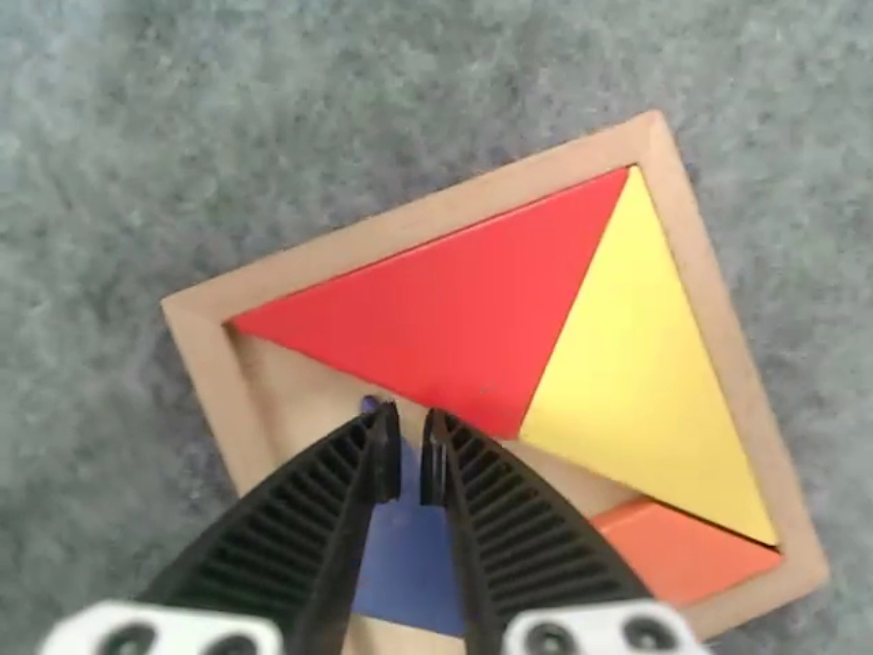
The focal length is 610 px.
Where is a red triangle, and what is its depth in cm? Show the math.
Position in the image: (453, 321)
Edge pixels: (428, 243), (502, 437)
Apparent size = √((502 - 428)² + (437 - 243)²) = 208 px
Actual size ≈ 4.8 cm
Depth = focal length · actual size / apparent size = 610 · 4.8 / 208 = 14.1 cm
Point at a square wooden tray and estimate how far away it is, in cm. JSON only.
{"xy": [270, 399], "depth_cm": 14.3}
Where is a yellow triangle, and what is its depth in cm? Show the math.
Position in the image: (629, 403)
Edge pixels: (522, 423), (707, 354)
Apparent size = √((707 - 522)² + (423 - 354)²) = 197 px
Actual size ≈ 4.7 cm
Depth = focal length · actual size / apparent size = 610 · 4.7 / 197 = 14.6 cm
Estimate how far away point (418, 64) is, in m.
0.15
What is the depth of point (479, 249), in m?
0.14
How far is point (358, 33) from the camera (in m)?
0.15
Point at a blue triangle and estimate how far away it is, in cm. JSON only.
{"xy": [407, 586], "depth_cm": 13.4}
